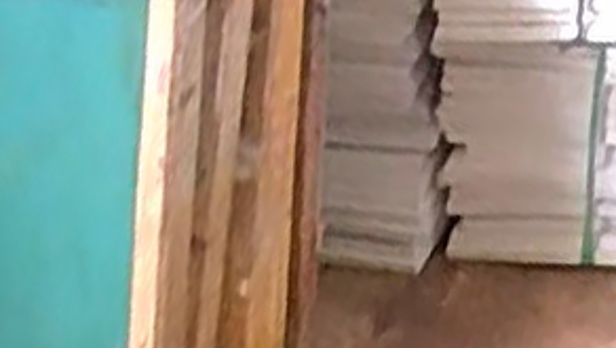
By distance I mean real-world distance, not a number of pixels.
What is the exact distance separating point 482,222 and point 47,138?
39.1 cm

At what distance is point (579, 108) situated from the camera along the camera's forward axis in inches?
42.18

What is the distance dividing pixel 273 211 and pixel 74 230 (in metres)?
0.131

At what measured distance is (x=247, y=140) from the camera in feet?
3.048

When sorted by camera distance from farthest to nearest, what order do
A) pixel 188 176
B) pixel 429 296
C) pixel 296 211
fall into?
1. pixel 429 296
2. pixel 296 211
3. pixel 188 176

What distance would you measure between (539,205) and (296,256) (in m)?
0.237

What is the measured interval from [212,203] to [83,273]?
0.099 metres

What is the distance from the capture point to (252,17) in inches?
36.70

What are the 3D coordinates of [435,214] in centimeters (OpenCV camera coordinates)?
(10.7, 3.4, 116.6)

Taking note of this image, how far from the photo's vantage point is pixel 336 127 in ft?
3.668

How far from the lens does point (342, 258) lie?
3.810ft

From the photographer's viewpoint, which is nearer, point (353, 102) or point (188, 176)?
point (188, 176)

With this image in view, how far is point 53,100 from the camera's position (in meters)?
0.923

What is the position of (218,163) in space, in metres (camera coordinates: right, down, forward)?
(-0.057, -0.007, 0.914)

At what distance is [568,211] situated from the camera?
1127mm

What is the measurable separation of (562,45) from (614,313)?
0.771 ft

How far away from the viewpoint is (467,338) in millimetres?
1069

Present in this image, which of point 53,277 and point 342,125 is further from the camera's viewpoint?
point 342,125

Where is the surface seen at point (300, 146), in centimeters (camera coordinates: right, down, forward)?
(-0.5, -2.0, 100.9)

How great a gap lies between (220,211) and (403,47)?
0.246 meters

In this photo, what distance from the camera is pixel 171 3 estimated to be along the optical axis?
0.852 metres

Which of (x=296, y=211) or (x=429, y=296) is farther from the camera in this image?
(x=429, y=296)

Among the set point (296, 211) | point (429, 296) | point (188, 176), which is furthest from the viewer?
point (429, 296)
